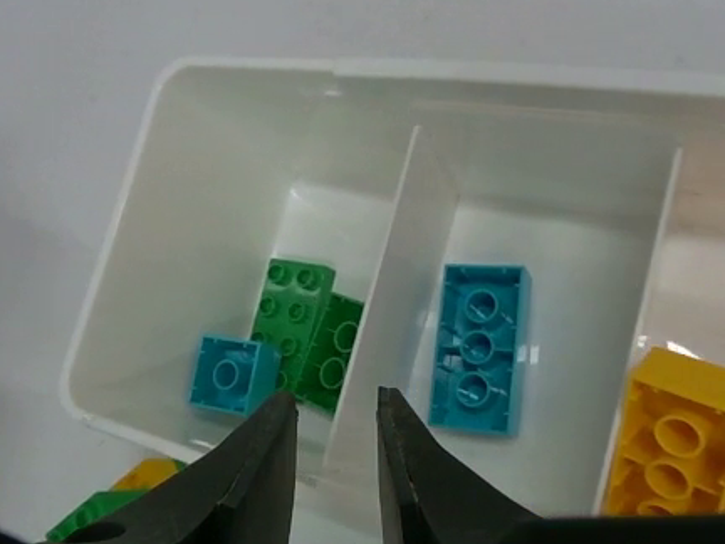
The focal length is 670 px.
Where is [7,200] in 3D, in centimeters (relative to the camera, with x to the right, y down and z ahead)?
(-22.1, -4.4, 41.4)

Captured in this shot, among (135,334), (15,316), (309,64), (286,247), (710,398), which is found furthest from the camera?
(15,316)

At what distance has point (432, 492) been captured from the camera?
0.280ft

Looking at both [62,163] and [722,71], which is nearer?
[722,71]

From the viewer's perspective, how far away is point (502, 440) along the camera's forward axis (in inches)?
10.23

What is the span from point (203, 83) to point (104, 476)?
20.4cm

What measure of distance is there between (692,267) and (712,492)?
0.324ft

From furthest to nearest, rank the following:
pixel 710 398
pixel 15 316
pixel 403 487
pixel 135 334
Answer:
1. pixel 15 316
2. pixel 135 334
3. pixel 710 398
4. pixel 403 487

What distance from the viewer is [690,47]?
0.279 metres

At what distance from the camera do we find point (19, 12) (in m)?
0.459

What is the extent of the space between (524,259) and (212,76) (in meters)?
0.143

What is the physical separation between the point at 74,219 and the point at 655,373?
0.328 meters

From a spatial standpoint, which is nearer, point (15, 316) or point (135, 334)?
point (135, 334)

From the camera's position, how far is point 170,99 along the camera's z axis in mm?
261

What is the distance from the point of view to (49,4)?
449 mm

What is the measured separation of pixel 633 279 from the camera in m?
0.257

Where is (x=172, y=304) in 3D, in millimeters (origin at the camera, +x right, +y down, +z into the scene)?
(-80, 14, 277)

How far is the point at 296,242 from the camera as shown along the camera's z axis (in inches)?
12.73

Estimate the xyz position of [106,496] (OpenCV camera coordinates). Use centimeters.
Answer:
(-10.2, 8.9, 25.7)

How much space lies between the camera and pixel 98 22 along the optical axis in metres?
0.425

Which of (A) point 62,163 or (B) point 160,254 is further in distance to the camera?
(A) point 62,163

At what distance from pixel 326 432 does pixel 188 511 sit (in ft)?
0.691

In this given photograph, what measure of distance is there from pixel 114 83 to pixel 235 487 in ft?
1.213
